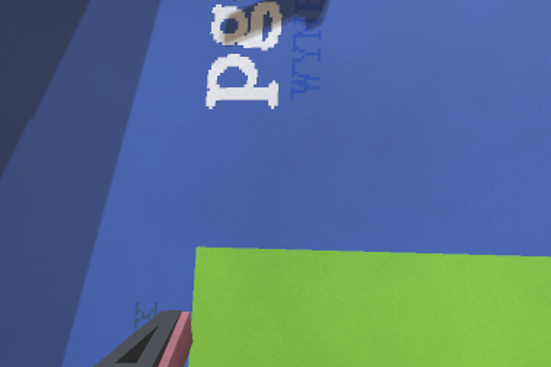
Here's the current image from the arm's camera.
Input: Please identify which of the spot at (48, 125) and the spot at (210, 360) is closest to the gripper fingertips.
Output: The jaws are nearer to one of the spot at (48, 125) and the spot at (210, 360), namely the spot at (210, 360).
